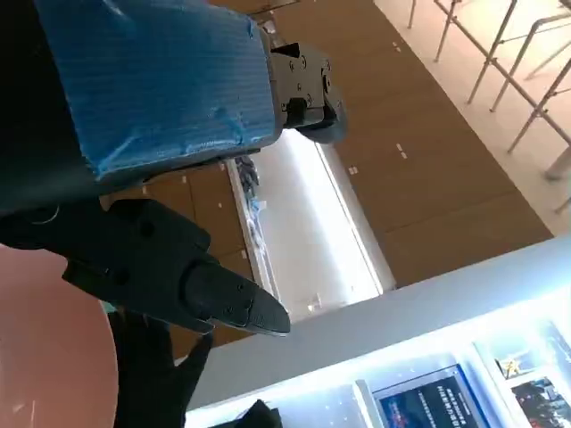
How far are the spot at 472,336 and the spot at 371,220 from each other?
1) 0.96 meters
2) 0.53 meters
3) 1.75 meters
4) 0.29 meters
1) 0.96 meters
How far are the spot at 208,196 and the spot at 547,113 from each other?
1) 2.39 meters
2) 4.92 meters
1) 2.39 meters
How far are the spot at 466,196 and the spot at 519,402 from each other?
1) 2.54 meters
2) 1.19 meters
2) 1.19 meters
